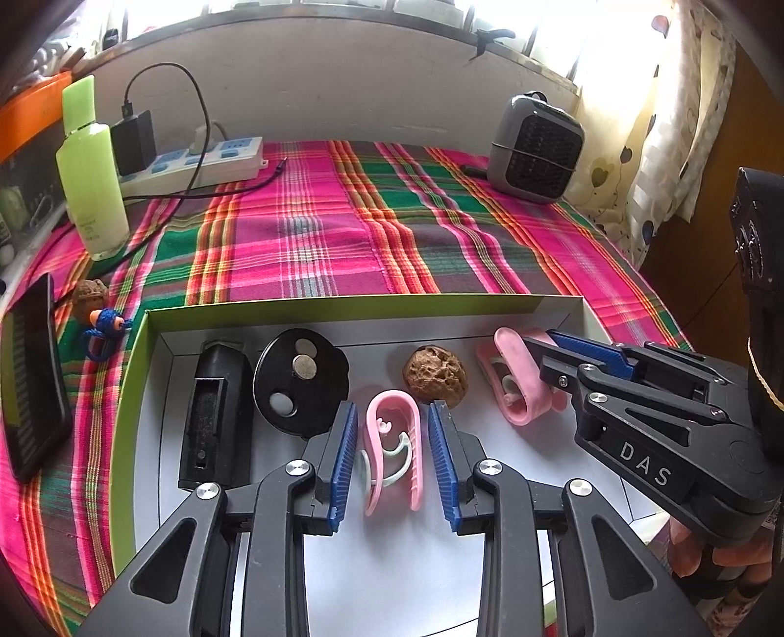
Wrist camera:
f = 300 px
**Question:** If the robot picked up the black case at (213,412), which horizontal direction would it need to carry it to reach the walnut?
**Answer:** right

**Question:** To get to the black case at (213,412), must the grey heater move right or left in the picture?
**Answer:** left

**Question:** Would you say the walnut is wider than 7 centimetres?
**Answer:** no

